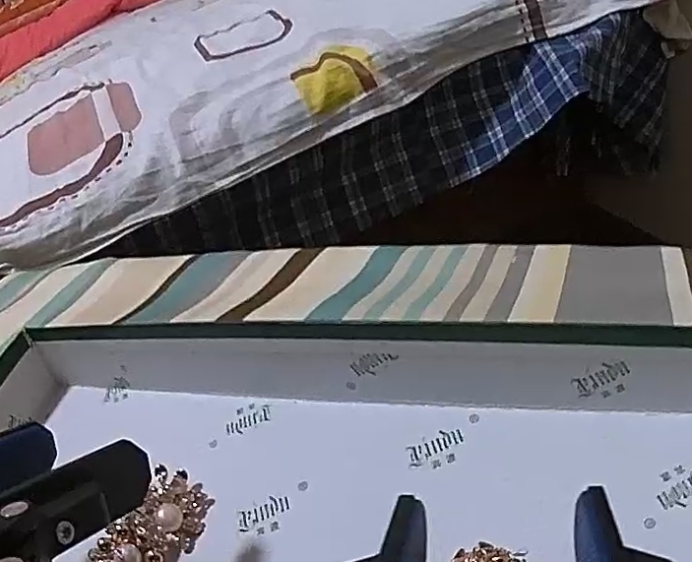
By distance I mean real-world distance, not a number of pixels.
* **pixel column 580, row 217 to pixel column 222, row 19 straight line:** 69.2 centimeters
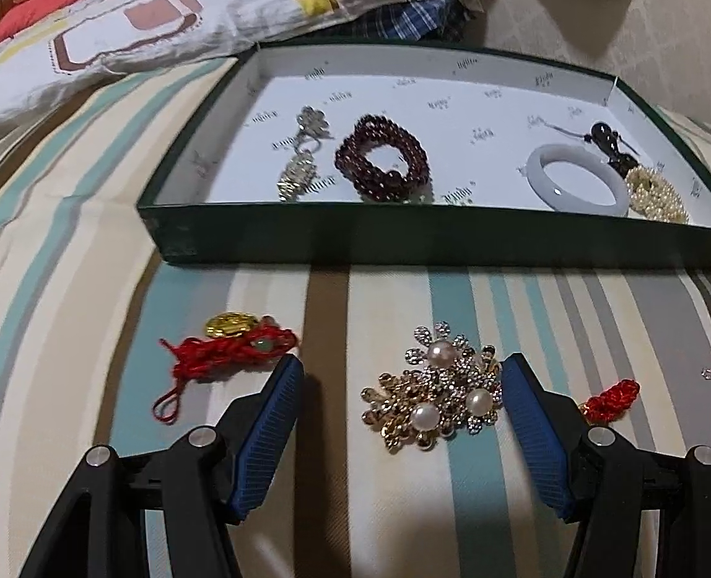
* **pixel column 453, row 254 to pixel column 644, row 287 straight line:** 10.7 centimeters
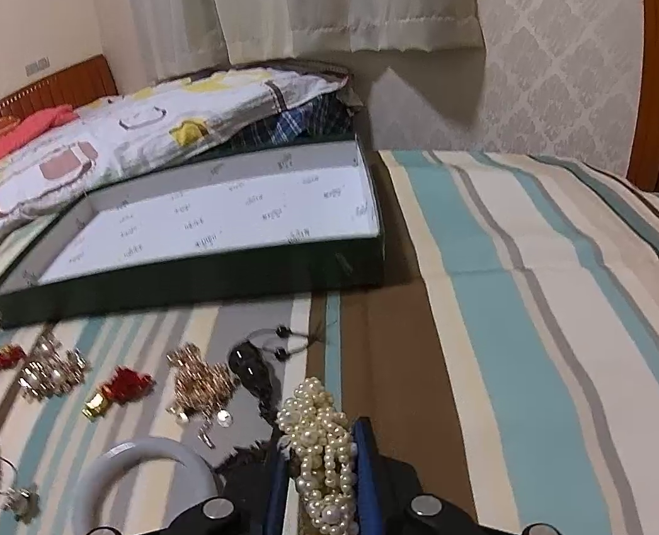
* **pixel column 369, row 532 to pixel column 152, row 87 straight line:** 196.9 centimeters
